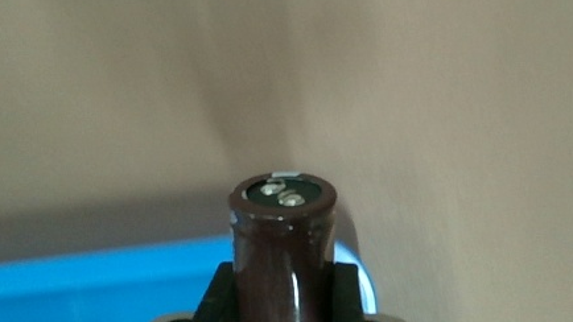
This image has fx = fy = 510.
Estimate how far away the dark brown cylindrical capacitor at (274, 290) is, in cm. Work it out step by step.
Actual size: about 2.5 cm
Opposite edges: (238, 290), (329, 290)
Apparent size = 329 - 238 = 91 px
Depth = focal length * actual size / apparent size = 510 * 2.5 / 91 = 14.0 cm
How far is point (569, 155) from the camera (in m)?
0.243
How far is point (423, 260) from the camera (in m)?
0.254
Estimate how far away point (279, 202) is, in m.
0.138
